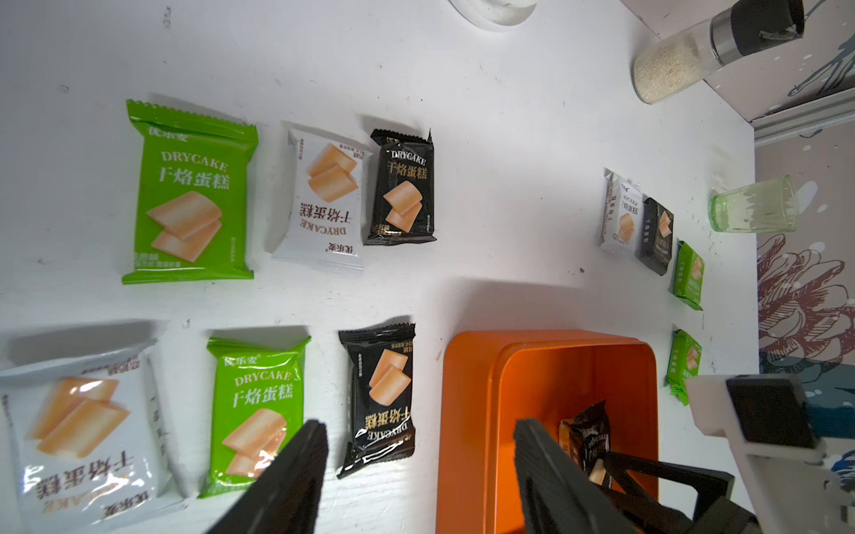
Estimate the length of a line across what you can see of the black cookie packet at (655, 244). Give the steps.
Actual size ≈ 7.7 cm
Opposite edges: (653, 270), (660, 204)
Size in pixels = √((660 - 653)² + (270 - 204)²) = 66 px
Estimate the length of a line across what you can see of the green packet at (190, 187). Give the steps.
Actual size ≈ 8.0 cm
Opposite edges: (188, 280), (192, 113)
Size in pixels = √((192 - 188)² + (280 - 113)²) = 167 px
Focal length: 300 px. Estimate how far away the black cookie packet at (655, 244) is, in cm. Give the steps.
Depth = focal length × actual size / size in pixels = 300 × 7.7 / 66 = 35.0 cm
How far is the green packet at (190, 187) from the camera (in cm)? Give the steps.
Depth = focal length × actual size / size in pixels = 300 × 8.0 / 167 = 14.4 cm
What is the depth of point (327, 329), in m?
0.194
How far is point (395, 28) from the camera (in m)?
0.228
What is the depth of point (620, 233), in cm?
32.9
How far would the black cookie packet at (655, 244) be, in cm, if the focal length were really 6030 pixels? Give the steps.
Depth = focal length × actual size / size in pixels = 6030 × 7.7 / 66 = 703.5 cm
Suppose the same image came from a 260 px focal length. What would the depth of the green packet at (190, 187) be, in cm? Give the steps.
Depth = focal length × actual size / size in pixels = 260 × 8.0 / 167 = 12.5 cm
